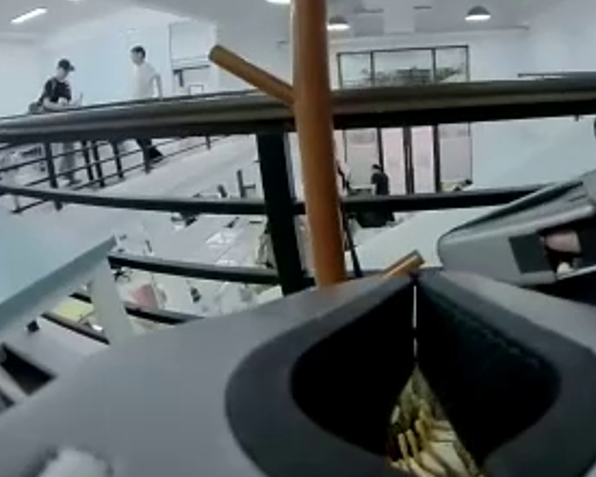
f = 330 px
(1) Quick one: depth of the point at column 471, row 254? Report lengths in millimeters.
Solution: 147 mm.
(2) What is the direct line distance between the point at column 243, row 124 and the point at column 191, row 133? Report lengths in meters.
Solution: 0.131 m.
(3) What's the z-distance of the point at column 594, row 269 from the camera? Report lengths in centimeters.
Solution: 10.8 cm.
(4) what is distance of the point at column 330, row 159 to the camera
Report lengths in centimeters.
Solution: 28.3 cm.
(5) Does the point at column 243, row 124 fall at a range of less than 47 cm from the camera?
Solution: No.
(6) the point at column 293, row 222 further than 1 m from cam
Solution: No.
